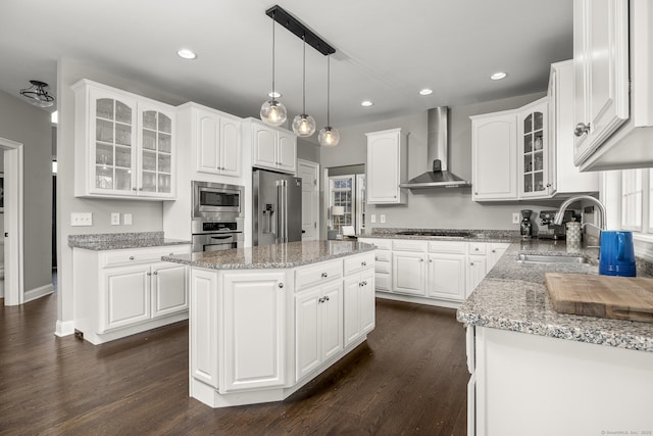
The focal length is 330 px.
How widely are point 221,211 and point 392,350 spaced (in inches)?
93.7

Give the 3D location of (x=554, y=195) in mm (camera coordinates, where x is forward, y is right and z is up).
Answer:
(3045, 2086, 205)

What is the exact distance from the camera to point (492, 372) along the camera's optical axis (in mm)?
893

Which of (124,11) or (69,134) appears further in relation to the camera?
(69,134)

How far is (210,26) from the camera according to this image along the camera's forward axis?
100 inches

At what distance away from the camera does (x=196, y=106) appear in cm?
355

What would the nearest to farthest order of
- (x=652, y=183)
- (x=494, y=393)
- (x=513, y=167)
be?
(x=494, y=393) < (x=652, y=183) < (x=513, y=167)

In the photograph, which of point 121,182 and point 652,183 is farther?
point 121,182

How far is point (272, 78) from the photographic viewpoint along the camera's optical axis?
10.8ft

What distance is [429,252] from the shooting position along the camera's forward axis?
3.96 metres

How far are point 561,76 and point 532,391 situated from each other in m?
2.69

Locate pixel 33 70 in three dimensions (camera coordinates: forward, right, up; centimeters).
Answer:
(327, -288, 144)

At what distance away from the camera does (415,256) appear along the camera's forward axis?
404cm

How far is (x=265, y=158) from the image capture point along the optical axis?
13.8 feet

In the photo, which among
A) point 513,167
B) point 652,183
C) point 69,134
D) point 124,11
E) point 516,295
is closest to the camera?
point 516,295

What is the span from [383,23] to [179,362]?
297cm

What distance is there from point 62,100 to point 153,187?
105 cm

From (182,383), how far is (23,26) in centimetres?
288

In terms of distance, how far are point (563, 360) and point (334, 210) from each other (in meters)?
4.98

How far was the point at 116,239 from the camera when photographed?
3389 millimetres

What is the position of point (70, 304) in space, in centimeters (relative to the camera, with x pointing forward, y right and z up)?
(307, -236, -80)

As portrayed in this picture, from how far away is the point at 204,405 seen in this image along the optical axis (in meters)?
1.92
